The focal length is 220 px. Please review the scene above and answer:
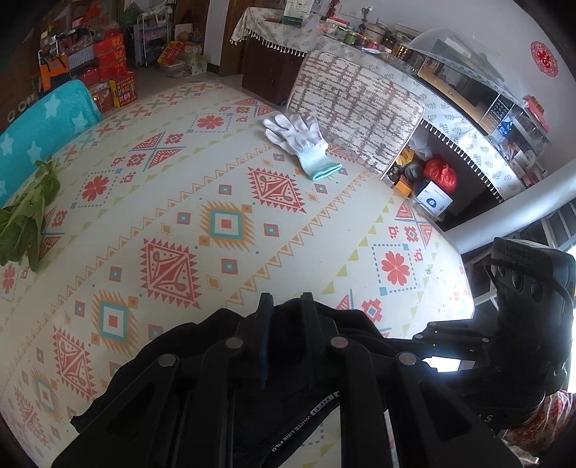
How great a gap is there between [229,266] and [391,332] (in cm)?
22.2

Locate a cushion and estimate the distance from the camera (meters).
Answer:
(355, 108), 0.583 meters

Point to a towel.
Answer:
(40, 126)

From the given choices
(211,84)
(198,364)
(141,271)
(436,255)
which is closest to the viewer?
(198,364)

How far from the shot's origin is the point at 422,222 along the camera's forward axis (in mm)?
369

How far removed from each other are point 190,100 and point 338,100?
0.447m

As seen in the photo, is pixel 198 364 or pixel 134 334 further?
pixel 134 334

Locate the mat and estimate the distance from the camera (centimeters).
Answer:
[230,173], 31.8 centimeters

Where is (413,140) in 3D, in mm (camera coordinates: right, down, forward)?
(869, -690, 1225)

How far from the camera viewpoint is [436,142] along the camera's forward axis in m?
1.150

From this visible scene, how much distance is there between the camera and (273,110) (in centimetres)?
44.0

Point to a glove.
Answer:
[299,139]

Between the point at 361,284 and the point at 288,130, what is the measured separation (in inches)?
11.96

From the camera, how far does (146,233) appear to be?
24.3 cm

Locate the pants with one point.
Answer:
(202,346)

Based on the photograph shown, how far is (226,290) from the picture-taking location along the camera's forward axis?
23.5cm

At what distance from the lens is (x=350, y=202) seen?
0.344 meters

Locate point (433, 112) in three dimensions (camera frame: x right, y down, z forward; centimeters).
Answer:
(74.2, -65.2, 78.9)

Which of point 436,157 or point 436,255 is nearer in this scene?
point 436,255

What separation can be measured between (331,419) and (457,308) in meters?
0.285

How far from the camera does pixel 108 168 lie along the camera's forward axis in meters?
0.274

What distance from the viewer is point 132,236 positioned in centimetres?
23.5
